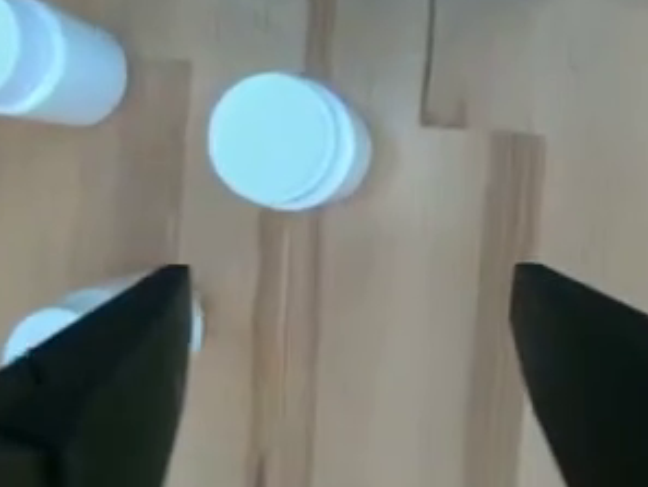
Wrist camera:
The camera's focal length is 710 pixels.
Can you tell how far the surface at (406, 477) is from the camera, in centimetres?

26.3 centimetres

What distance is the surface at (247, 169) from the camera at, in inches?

7.6 inches

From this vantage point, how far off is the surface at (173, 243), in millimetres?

270 millimetres

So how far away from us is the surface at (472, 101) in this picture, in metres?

0.245 metres

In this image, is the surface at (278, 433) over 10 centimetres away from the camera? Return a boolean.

true

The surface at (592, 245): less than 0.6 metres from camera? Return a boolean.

true

